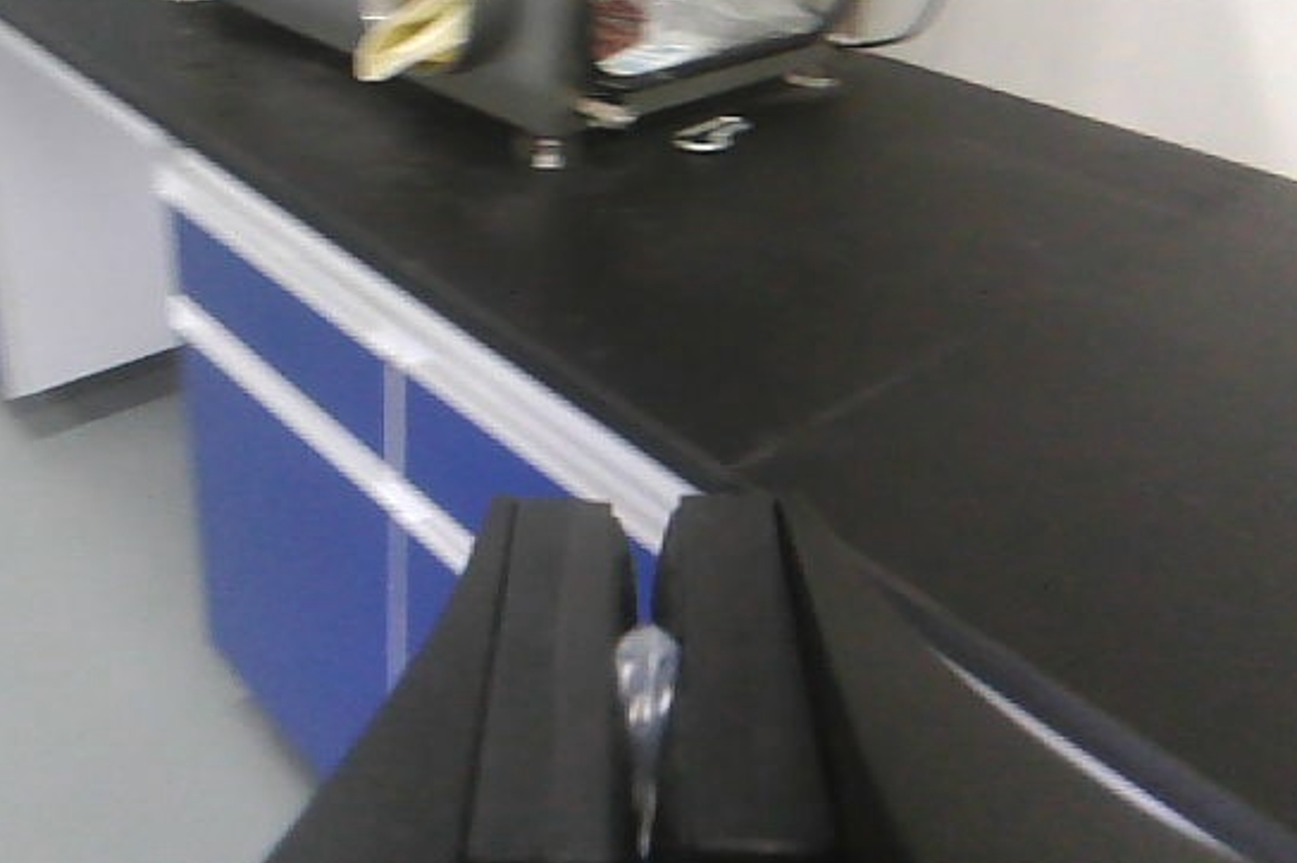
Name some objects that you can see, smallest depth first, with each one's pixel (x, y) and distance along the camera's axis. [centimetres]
- blue drawer cabinet: [351, 442]; 89.6 cm
- small metal clamp: [716, 134]; 95.1 cm

